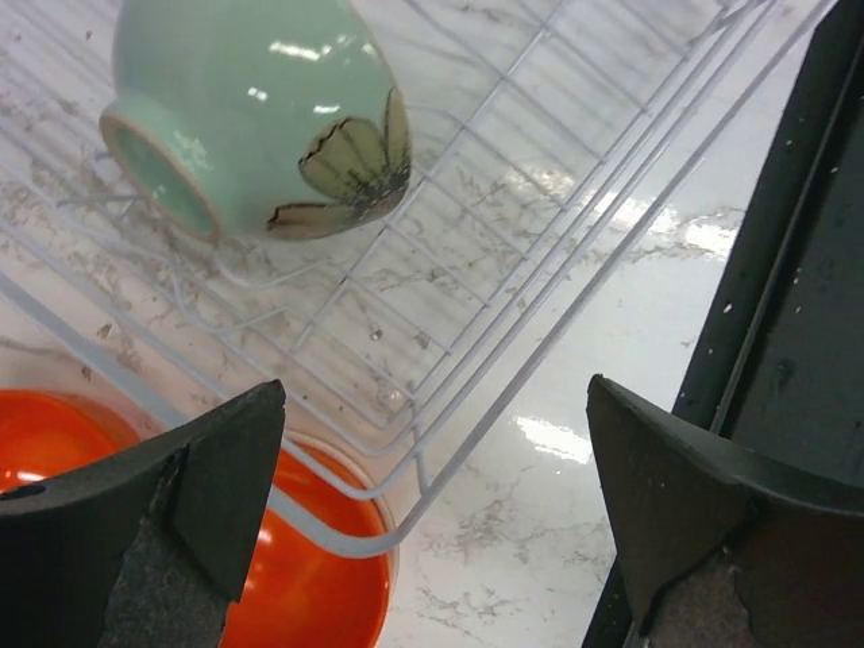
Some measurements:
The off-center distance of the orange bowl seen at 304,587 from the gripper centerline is 63mm to the left.
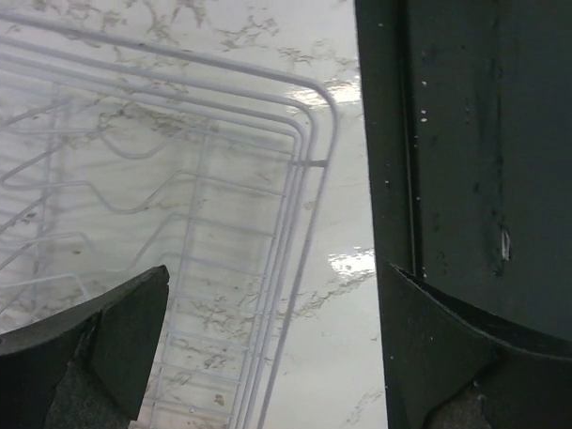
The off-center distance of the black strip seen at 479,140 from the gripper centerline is 150mm to the right.
